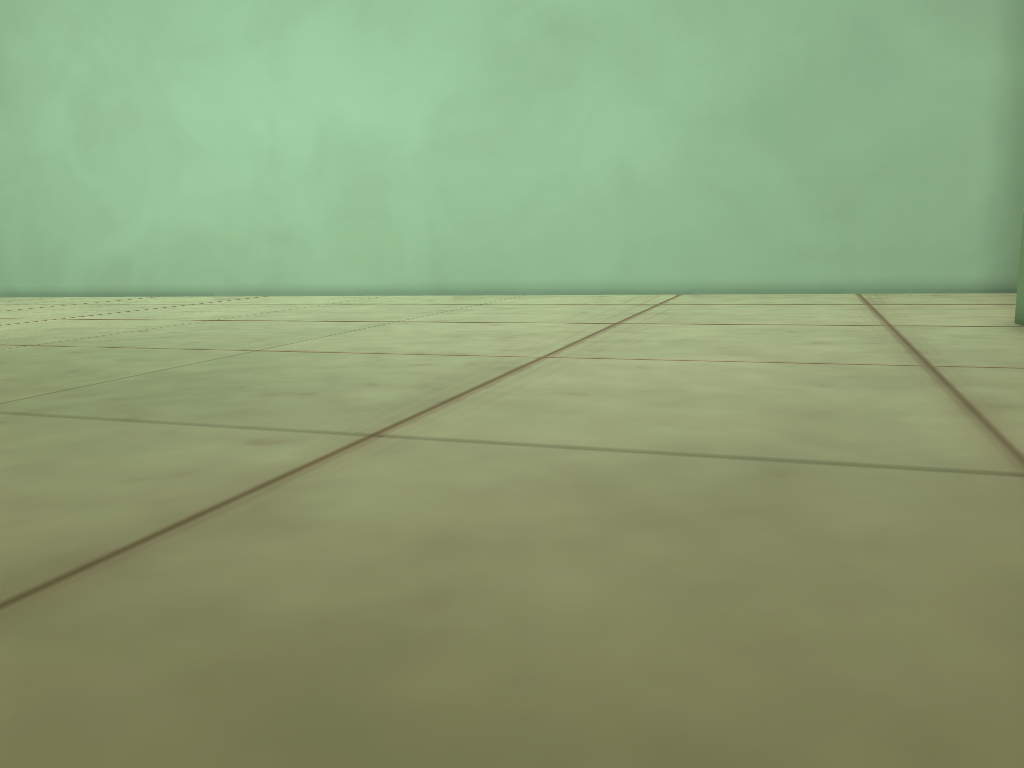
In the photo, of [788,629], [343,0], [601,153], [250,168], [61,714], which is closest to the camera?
[61,714]

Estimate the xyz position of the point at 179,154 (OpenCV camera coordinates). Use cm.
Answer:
(-103.7, -71.5, 252.1)

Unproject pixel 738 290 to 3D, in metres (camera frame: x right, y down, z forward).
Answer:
(0.568, -0.235, 2.030)

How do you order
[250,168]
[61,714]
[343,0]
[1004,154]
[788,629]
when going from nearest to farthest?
[61,714], [788,629], [1004,154], [343,0], [250,168]

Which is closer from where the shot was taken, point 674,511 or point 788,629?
point 788,629

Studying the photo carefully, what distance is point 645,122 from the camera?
2.04 metres

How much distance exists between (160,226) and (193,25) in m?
0.62

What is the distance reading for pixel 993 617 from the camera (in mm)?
288

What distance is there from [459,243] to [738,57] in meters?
0.85

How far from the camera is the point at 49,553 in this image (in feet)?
1.23

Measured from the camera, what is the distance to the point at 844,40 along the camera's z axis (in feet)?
6.10

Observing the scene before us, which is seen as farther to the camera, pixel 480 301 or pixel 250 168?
pixel 250 168

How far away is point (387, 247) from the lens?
2335 mm

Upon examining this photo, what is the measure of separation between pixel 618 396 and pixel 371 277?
5.753ft

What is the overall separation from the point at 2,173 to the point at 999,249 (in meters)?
3.03

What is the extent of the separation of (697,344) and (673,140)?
111.5 centimetres

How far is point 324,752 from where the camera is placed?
22.1 centimetres

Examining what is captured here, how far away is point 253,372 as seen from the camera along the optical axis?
36.31 inches

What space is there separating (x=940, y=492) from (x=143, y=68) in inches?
106.36

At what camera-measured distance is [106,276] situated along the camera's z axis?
2.70 metres

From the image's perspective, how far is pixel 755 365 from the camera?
87.8 cm

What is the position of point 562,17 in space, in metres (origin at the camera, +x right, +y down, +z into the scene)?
(0.129, -0.934, 2.062)

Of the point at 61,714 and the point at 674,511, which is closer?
the point at 61,714
